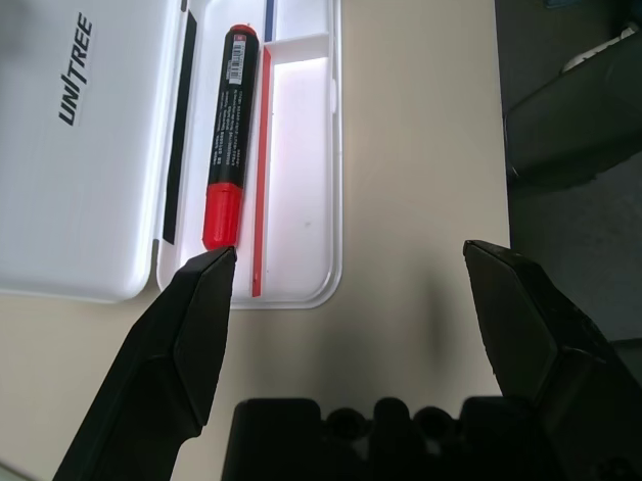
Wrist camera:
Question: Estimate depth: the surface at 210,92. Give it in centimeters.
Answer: 22.1 cm.

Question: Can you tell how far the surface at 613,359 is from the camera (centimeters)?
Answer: 6.9 cm.

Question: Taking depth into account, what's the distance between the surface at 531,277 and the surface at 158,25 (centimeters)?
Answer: 22.2 cm.

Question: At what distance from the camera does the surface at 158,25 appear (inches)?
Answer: 8.5 in.

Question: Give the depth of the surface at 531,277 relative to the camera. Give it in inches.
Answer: 3.5 in.

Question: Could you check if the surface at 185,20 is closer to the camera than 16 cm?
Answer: No.

